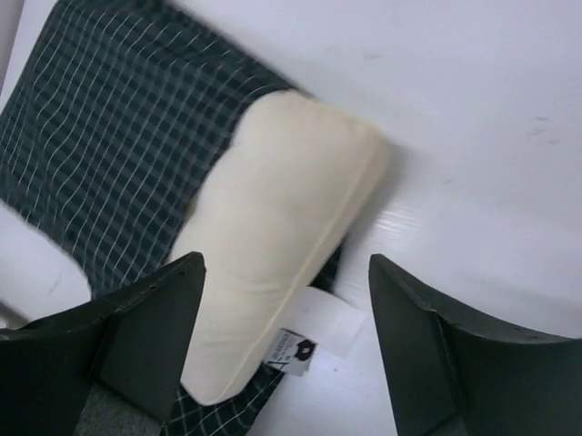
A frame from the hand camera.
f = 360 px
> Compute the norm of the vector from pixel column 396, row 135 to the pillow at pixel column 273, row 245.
0.161 m.
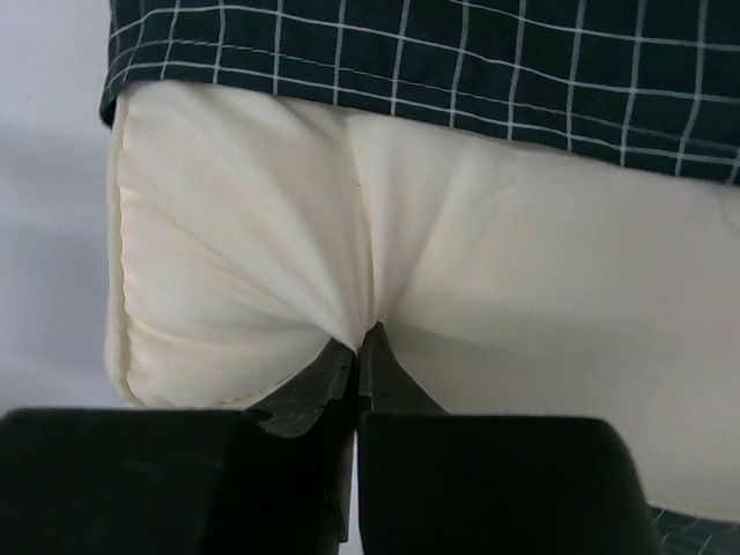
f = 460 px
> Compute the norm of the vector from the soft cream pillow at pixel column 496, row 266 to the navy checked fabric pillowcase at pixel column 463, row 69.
0.063 m.
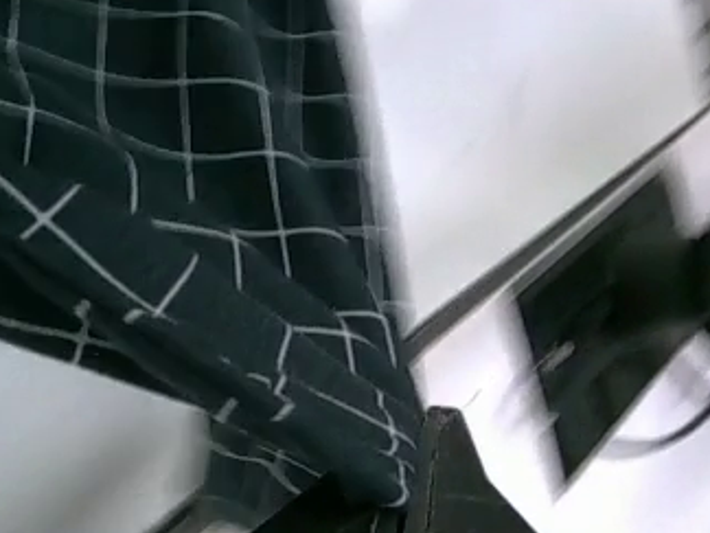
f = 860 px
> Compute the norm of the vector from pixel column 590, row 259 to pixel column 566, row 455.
0.111 m.
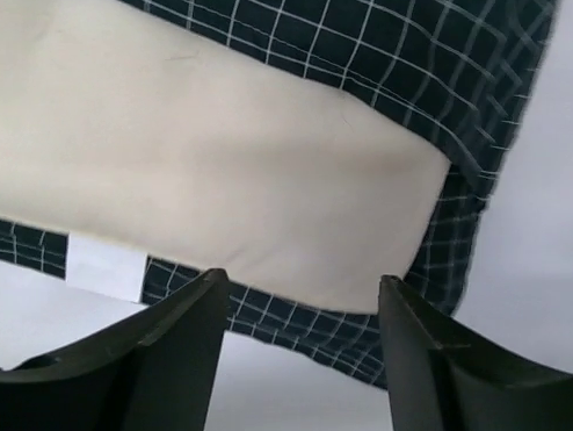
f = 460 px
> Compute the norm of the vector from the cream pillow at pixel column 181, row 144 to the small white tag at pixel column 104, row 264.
0.144 m.
